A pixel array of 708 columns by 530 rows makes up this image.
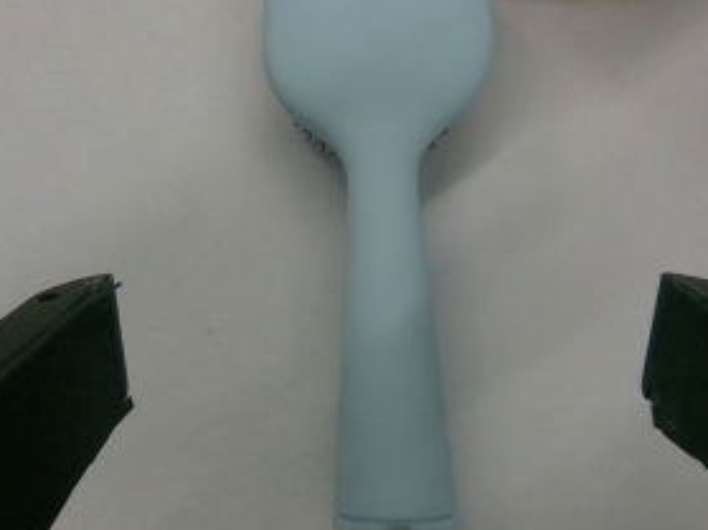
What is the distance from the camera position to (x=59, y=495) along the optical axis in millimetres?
72

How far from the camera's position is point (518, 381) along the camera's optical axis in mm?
166

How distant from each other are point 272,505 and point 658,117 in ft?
0.60

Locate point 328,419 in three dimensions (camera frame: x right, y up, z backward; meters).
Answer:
(-0.008, -0.046, -0.166)

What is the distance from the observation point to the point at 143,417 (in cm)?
17.0

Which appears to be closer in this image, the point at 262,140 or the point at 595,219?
the point at 595,219

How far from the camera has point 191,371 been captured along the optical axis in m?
0.17

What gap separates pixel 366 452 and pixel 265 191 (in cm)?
9.9

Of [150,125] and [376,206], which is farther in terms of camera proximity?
[150,125]

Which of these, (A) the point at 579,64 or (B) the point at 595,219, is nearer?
(B) the point at 595,219

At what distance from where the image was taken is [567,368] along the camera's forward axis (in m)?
0.17

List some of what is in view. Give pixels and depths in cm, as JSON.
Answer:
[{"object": "brush handle", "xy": [386, 330], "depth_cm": 15.2}]

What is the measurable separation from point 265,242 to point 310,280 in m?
0.02

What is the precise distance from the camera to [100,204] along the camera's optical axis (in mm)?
198

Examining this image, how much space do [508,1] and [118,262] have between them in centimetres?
18.1

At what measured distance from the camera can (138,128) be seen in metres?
0.21

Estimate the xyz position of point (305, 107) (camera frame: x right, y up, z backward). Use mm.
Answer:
(-15, 49, -169)

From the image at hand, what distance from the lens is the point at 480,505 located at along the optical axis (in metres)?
0.15
